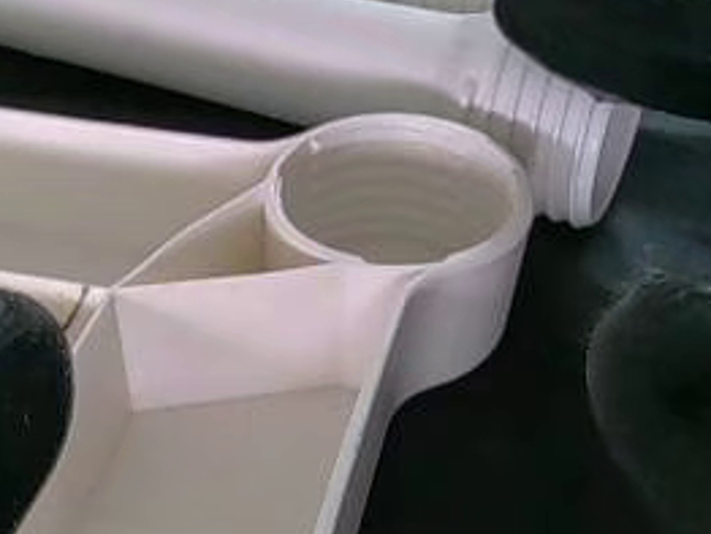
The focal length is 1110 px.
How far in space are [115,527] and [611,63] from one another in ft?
0.471

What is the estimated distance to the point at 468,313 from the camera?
22.7cm

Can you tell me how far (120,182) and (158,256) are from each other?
38 millimetres

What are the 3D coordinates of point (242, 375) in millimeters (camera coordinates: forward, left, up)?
(221, 23, -22)

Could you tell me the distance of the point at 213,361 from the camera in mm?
218

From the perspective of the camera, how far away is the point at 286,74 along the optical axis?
0.953 ft

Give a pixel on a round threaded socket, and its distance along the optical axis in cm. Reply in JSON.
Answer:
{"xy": [397, 201], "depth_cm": 25.8}

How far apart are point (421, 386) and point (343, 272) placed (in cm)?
3.7

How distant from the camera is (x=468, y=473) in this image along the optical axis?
222mm

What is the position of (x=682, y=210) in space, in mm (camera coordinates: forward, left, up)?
(293, -83, 15)

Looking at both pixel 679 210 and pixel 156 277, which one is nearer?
pixel 156 277

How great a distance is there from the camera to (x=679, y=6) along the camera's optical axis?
0.236 meters

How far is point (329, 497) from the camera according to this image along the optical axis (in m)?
0.186

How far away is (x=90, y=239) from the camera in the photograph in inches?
10.15

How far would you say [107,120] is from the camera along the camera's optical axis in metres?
0.312
